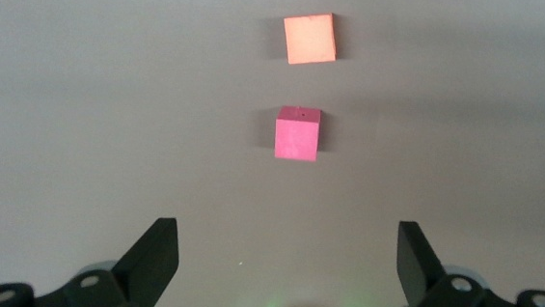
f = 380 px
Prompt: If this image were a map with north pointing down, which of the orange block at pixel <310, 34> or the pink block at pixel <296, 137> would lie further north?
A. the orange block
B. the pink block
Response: B

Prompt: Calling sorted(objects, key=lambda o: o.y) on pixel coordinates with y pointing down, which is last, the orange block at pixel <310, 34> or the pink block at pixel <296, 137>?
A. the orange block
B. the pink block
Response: B

